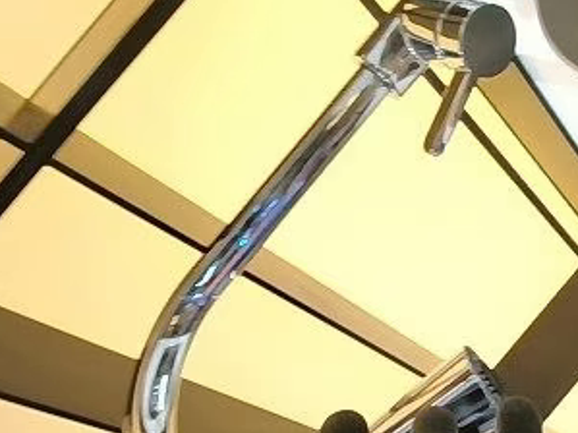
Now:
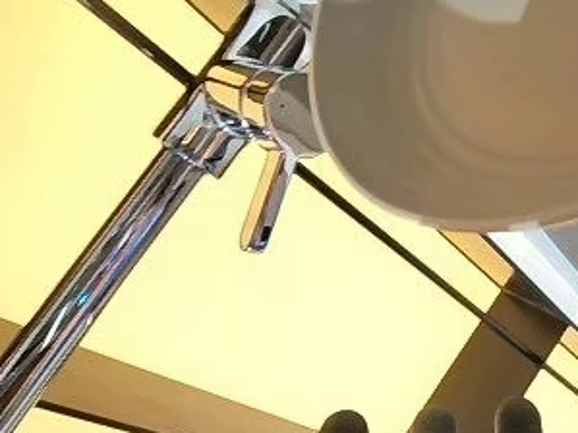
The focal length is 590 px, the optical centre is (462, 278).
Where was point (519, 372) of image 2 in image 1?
out of view
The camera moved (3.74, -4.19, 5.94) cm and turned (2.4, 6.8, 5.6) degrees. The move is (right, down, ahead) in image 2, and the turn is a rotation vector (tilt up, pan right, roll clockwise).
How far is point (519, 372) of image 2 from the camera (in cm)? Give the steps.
In image 1: out of view, so can't triangulate
Estimated depth ≈ 65.5 cm
